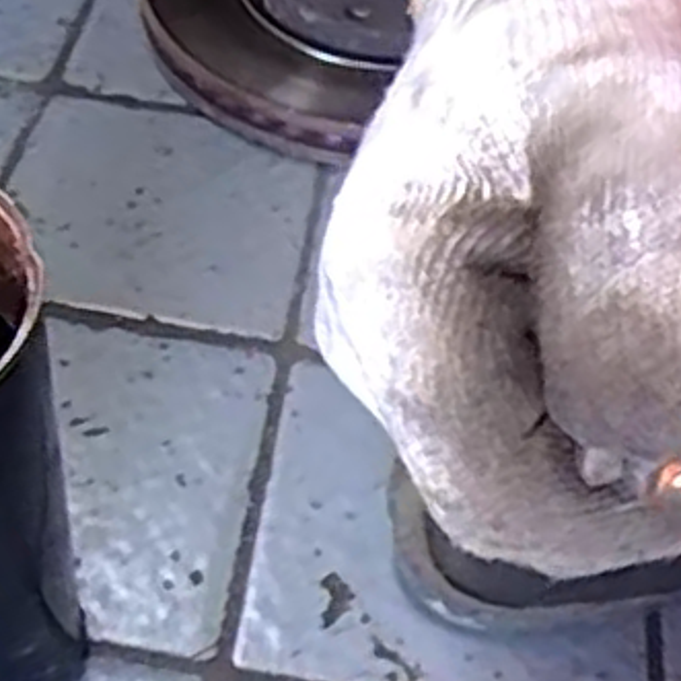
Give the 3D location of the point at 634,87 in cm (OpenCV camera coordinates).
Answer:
(4.5, -3.9, 19.3)

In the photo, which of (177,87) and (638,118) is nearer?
(638,118)

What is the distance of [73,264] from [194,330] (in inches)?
2.76

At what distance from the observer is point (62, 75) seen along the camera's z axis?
663mm

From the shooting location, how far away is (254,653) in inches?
17.51

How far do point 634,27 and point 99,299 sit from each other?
0.380 meters

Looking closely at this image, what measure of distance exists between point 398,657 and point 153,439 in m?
0.132

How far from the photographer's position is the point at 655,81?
0.193 metres

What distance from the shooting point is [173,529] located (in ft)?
1.552

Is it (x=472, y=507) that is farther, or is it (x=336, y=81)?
(x=336, y=81)

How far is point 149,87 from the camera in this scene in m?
0.658

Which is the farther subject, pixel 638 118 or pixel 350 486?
pixel 350 486

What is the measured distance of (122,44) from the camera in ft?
2.231

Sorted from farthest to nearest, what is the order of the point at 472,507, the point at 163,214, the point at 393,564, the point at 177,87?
the point at 177,87
the point at 163,214
the point at 393,564
the point at 472,507

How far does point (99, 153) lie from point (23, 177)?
0.134 feet

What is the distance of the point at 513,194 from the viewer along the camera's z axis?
0.207 m

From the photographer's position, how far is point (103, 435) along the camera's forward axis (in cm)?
49.8

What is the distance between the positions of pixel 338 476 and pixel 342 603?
0.191 ft

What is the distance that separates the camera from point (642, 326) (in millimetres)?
168

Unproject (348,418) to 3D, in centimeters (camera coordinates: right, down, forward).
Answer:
(0.3, 3.2, 52.0)

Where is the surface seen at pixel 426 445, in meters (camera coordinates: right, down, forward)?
(0.013, 0.016, 0.196)

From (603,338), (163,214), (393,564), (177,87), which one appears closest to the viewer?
(603,338)

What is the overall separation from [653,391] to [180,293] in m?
0.414
